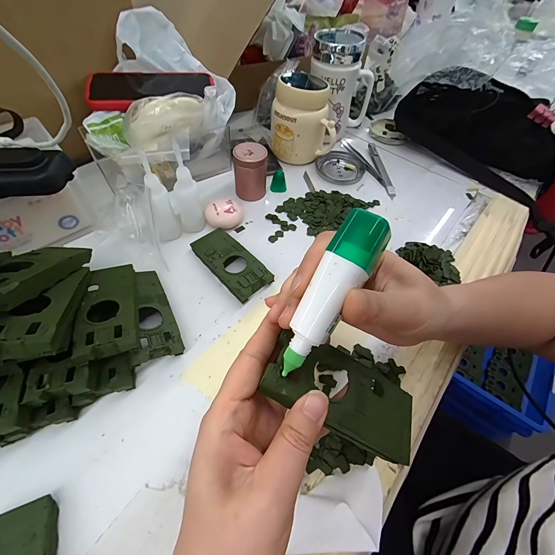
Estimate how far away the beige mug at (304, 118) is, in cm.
43.6
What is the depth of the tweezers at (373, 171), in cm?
46.9
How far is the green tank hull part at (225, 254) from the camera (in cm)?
33.0
